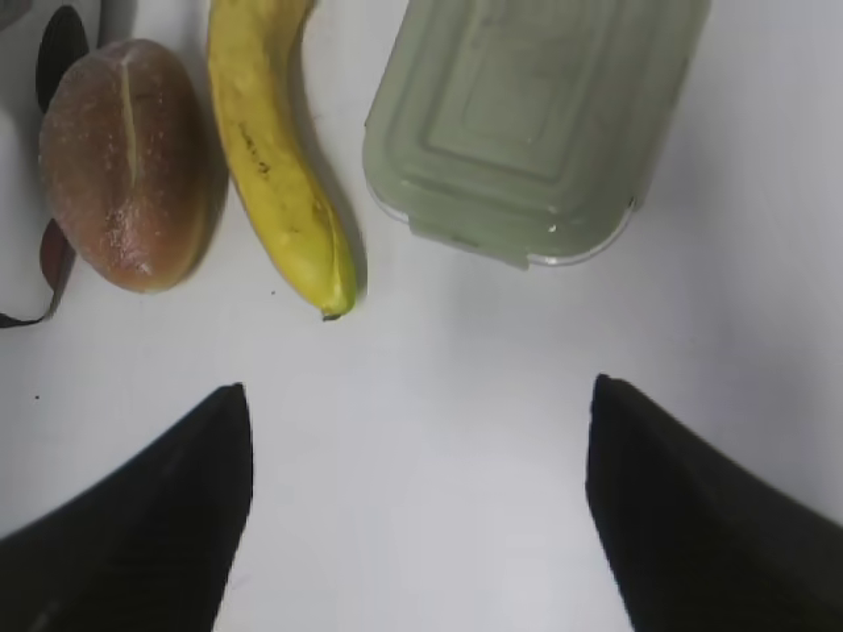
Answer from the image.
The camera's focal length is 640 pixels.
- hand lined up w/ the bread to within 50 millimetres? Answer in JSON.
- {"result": false}
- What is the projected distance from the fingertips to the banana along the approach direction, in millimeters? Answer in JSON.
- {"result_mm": 206}
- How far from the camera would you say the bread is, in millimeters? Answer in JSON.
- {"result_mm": 264}
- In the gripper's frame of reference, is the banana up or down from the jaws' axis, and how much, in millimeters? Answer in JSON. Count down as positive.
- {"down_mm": -59}
